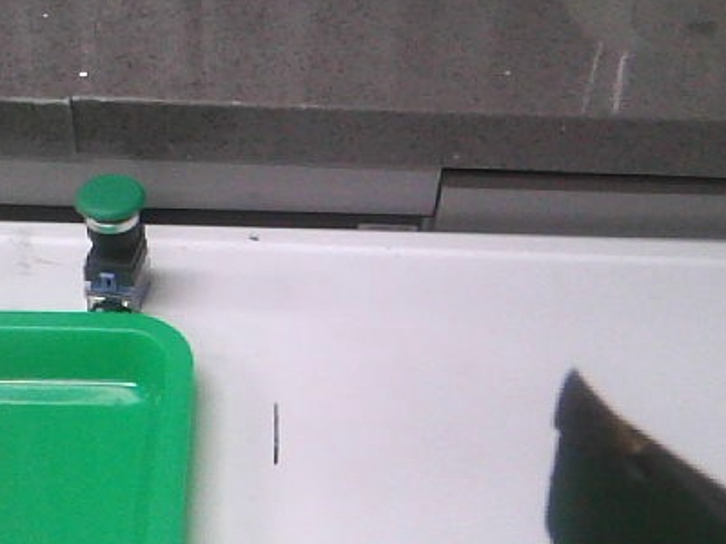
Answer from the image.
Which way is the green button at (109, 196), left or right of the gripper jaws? left
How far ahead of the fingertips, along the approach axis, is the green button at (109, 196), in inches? 14.1
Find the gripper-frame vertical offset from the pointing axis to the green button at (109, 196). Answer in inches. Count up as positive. -3.1
